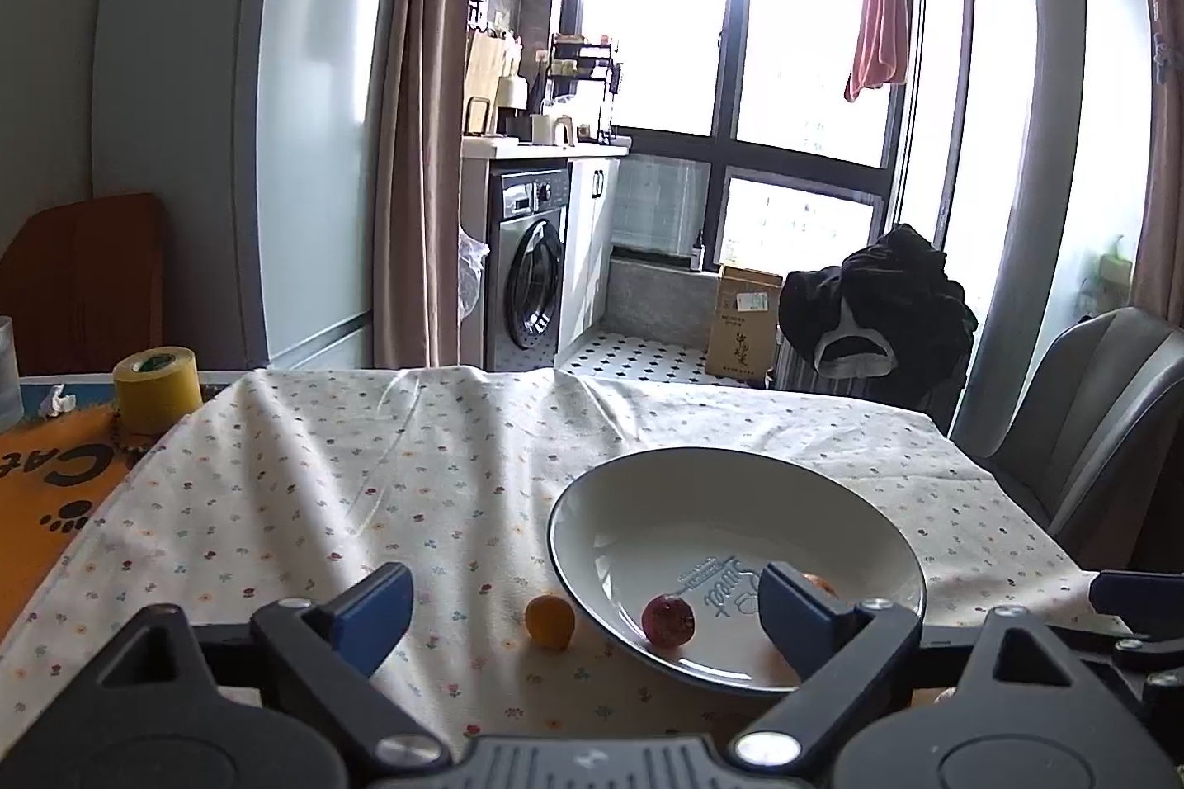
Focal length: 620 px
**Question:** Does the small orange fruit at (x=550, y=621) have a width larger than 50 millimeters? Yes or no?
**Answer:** no

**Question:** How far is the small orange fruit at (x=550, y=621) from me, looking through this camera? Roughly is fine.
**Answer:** 286 millimeters

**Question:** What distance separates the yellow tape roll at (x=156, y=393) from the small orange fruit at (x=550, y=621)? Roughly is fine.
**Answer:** 383 millimeters

